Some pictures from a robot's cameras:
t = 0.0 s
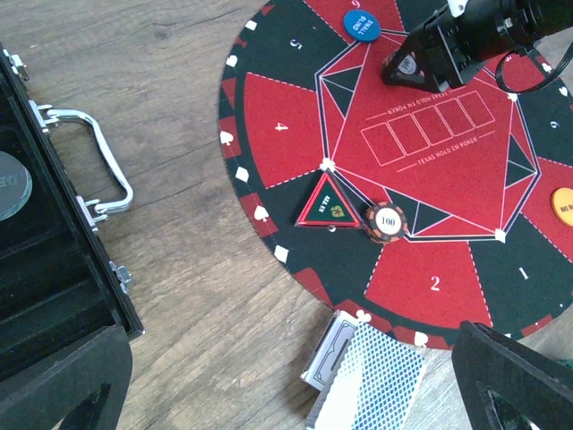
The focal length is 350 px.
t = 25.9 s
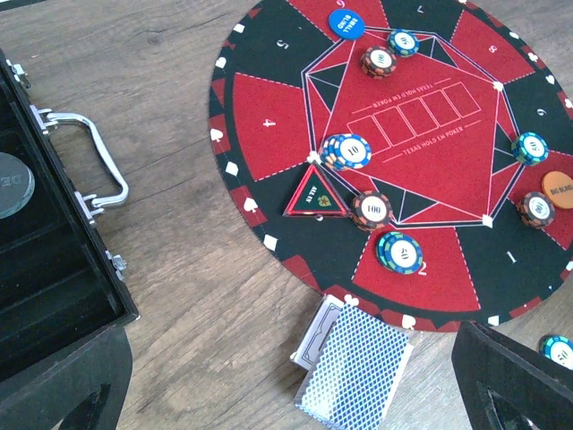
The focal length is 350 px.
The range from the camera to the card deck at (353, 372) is 27 centimeters.
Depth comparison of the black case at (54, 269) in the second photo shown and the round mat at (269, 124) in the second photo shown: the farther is the round mat.
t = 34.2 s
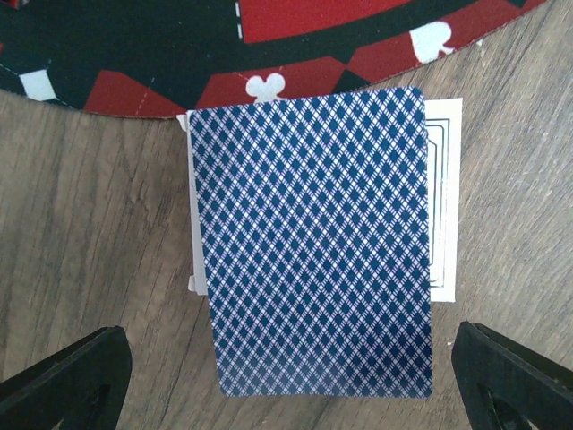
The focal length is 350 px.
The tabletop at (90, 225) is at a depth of 15 centimeters.
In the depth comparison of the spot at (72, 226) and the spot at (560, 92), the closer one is the spot at (560, 92).
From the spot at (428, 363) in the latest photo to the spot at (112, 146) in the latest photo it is 14 centimeters.
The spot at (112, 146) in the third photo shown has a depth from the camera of 14 centimeters.
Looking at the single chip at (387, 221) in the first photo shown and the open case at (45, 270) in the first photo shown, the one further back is the single chip.
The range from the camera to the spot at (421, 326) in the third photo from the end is 33 centimeters.
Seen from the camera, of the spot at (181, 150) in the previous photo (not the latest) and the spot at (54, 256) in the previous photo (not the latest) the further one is the spot at (181, 150) in the previous photo (not the latest).
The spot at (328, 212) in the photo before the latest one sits 35 centimeters from the camera.
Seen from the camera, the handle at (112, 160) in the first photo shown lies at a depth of 31 centimeters.
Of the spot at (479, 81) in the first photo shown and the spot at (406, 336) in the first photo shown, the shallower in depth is the spot at (406, 336) in the first photo shown.
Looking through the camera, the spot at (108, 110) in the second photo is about 35 centimeters away.
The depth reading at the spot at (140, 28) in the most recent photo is 13 centimeters.
